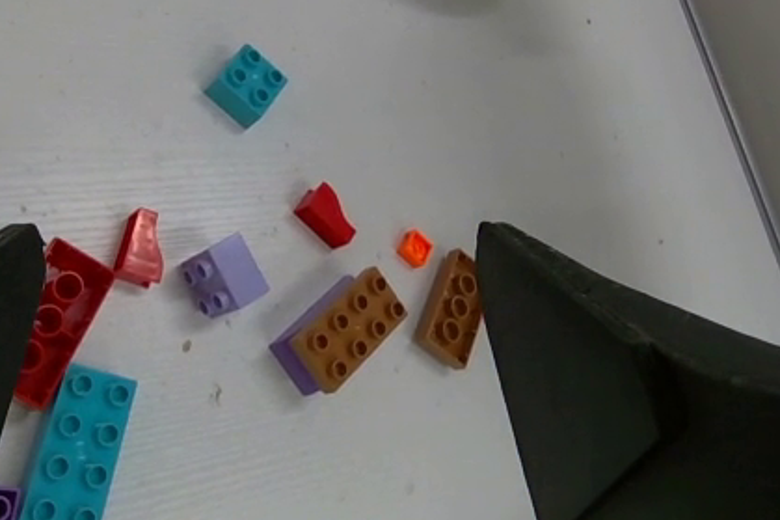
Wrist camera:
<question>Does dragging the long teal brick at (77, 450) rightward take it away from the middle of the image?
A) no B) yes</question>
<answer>A)</answer>
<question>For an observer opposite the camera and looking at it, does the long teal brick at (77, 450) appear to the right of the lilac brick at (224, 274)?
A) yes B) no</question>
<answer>A)</answer>
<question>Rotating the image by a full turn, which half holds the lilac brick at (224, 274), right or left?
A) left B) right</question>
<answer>A)</answer>
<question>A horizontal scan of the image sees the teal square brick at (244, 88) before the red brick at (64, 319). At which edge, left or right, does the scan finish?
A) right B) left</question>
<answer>B)</answer>
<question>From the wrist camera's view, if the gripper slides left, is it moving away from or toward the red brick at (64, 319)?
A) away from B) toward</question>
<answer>B)</answer>
